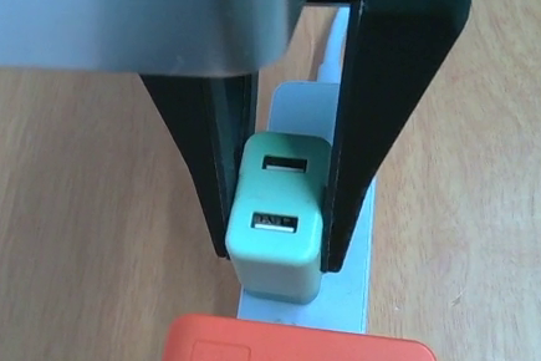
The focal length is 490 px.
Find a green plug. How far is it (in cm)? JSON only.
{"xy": [275, 225], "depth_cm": 13.2}
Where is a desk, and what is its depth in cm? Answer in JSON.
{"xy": [31, 258], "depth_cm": 22.0}
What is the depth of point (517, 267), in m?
0.189
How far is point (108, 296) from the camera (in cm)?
20.8
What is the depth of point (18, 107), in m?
0.253
